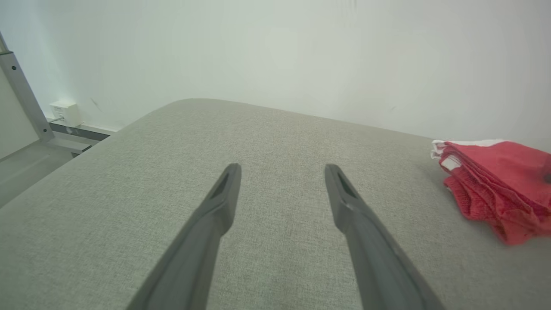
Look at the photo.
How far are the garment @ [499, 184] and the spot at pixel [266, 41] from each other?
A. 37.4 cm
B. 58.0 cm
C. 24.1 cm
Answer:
B.
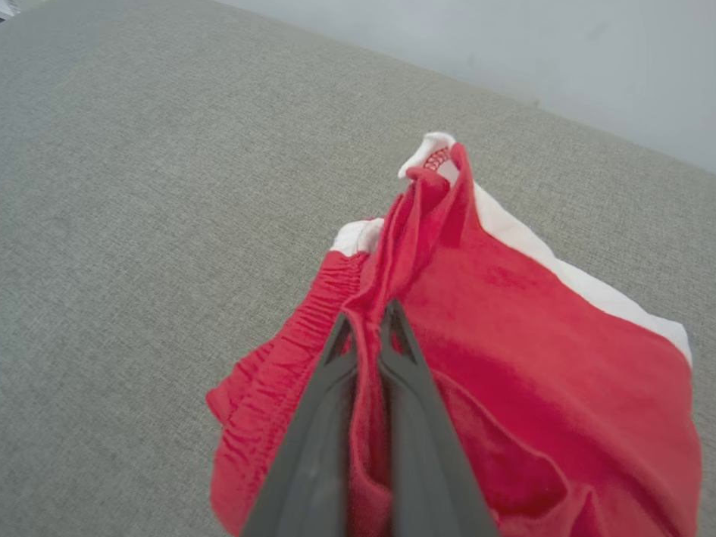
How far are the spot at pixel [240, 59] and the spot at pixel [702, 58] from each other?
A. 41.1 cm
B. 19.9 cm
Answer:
A.
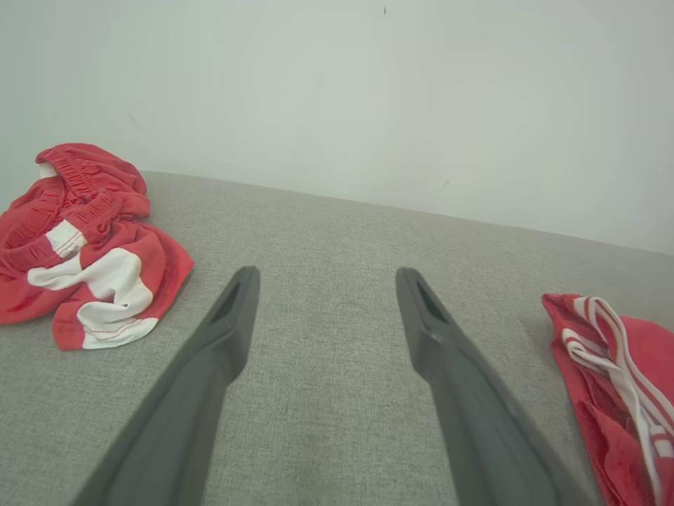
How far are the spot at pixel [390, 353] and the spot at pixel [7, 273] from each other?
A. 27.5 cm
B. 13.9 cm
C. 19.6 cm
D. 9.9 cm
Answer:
A.
